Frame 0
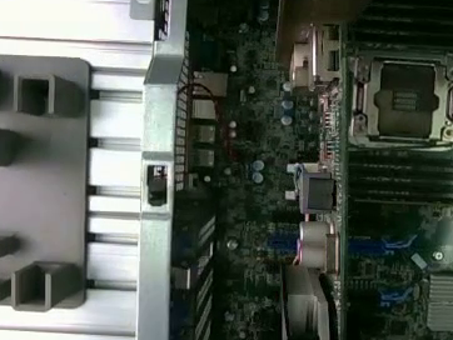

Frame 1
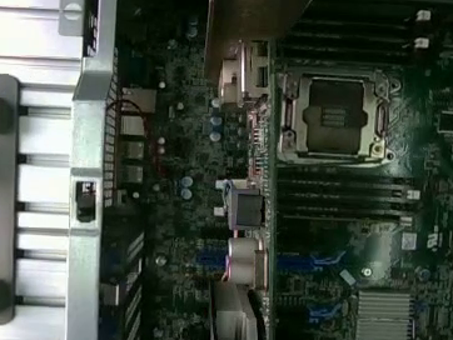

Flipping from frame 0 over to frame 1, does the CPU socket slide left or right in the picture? Left.
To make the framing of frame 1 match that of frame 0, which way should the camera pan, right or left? Left.
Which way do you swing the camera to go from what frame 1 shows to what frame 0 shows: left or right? Left.
